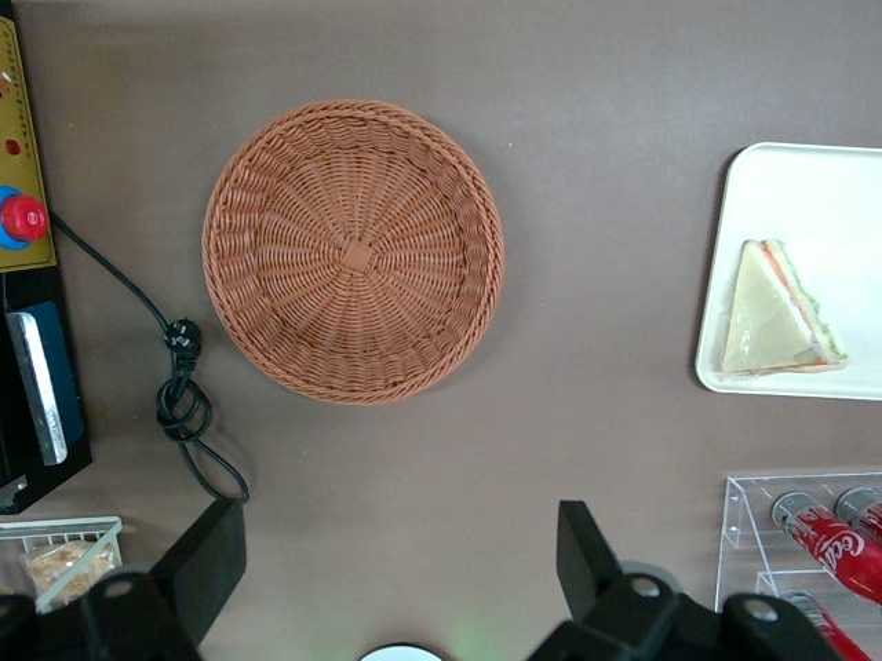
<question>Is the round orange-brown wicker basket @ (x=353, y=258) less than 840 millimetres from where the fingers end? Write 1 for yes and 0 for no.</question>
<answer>1</answer>
